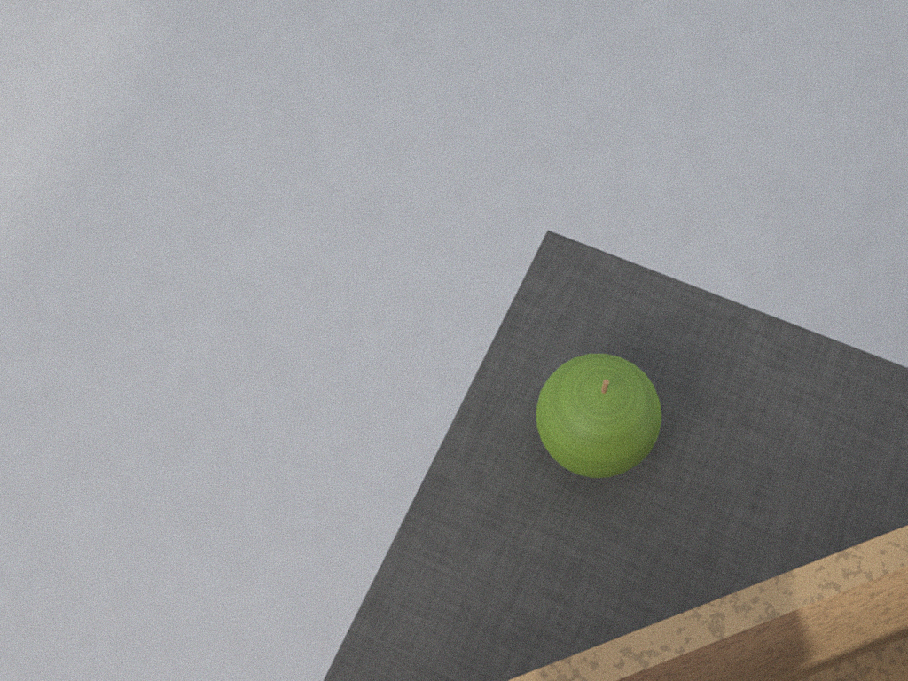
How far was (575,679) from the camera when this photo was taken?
1.524 ft

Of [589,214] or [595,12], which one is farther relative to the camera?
[595,12]

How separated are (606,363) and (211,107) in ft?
3.583

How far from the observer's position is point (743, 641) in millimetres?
491

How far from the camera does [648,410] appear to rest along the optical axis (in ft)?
2.117

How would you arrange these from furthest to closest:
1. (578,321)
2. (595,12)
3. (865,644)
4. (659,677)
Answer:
(595,12)
(578,321)
(865,644)
(659,677)

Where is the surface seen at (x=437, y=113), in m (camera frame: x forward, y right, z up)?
(1.636, -0.020, 0.269)

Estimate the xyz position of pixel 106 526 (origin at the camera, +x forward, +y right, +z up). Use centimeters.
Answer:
(140.0, -35.3, -18.9)

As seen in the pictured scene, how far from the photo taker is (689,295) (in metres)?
0.727

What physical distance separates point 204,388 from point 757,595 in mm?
1061

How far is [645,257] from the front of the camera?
5.069 feet

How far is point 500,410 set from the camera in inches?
27.42

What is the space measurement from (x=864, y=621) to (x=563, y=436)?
0.160 m

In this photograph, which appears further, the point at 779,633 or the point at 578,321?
the point at 578,321

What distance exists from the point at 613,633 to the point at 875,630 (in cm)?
12.1

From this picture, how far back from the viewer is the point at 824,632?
54.0 cm

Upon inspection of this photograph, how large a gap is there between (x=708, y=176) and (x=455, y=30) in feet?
1.194

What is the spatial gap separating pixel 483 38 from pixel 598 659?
1311 millimetres

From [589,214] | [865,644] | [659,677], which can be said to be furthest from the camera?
[589,214]

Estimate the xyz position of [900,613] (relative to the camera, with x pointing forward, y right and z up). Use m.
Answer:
(0.570, 0.185, -0.113)

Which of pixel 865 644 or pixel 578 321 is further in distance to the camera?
pixel 578 321

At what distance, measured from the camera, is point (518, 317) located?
0.721m

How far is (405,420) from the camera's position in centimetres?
145.3
